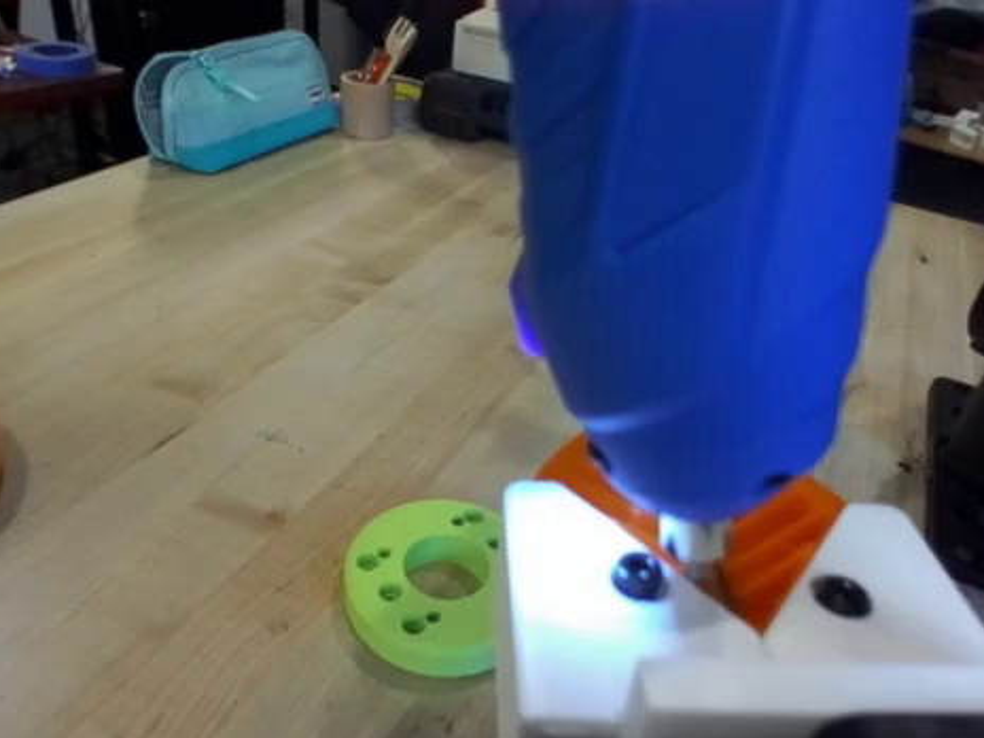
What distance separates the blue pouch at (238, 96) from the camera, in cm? 74.2 centimetres.
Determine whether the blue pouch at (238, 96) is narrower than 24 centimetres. Yes.
